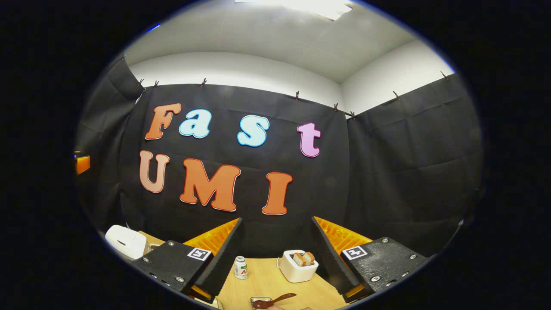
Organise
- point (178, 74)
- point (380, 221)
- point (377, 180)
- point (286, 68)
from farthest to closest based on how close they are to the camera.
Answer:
point (286, 68), point (178, 74), point (377, 180), point (380, 221)

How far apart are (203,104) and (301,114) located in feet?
2.49

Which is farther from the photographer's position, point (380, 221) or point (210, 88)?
point (210, 88)

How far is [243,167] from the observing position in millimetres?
799

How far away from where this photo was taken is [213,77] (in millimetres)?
1380

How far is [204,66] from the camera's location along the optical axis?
1376mm

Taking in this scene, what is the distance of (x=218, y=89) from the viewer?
90.4cm

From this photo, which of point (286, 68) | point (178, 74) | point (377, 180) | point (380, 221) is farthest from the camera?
point (286, 68)

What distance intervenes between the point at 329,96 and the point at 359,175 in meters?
1.57

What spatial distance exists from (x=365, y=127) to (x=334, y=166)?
0.53 metres

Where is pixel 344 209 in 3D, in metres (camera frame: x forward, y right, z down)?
(0.906, 0.527, 0.454)

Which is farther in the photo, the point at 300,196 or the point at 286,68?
the point at 286,68

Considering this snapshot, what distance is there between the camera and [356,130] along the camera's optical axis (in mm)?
1104

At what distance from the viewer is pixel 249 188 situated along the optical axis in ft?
2.56

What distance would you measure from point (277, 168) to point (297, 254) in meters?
0.57

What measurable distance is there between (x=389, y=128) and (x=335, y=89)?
1573 millimetres

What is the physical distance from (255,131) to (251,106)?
24.0 centimetres

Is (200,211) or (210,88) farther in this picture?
(210,88)

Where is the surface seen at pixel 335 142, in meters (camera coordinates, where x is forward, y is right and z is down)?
(1.034, 0.479, -0.142)

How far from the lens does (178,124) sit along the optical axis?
739mm

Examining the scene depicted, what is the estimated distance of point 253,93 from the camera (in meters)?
0.97

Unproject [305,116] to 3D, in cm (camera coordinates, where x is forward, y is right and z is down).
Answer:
(103.2, 23.2, -37.2)

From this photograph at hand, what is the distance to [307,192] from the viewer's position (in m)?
0.86
